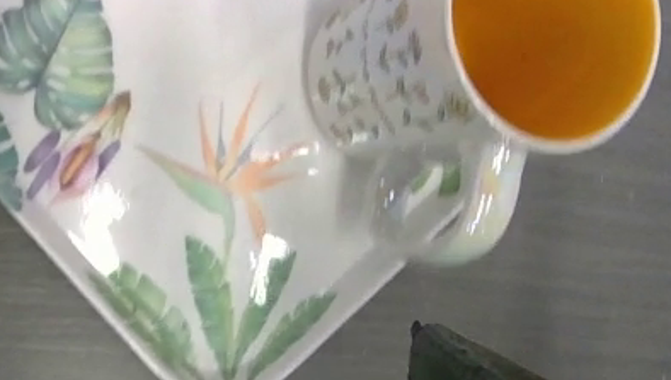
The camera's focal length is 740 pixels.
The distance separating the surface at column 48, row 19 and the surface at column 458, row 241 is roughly 0.195 m.
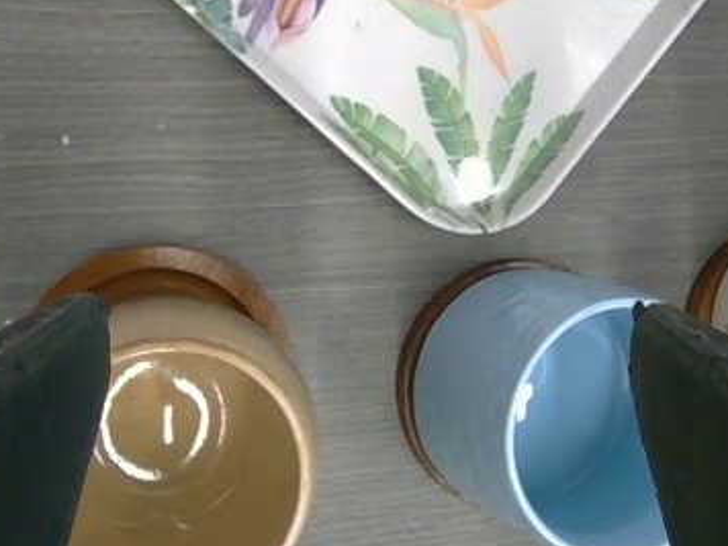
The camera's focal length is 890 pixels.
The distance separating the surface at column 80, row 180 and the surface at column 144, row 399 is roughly 0.088 m.
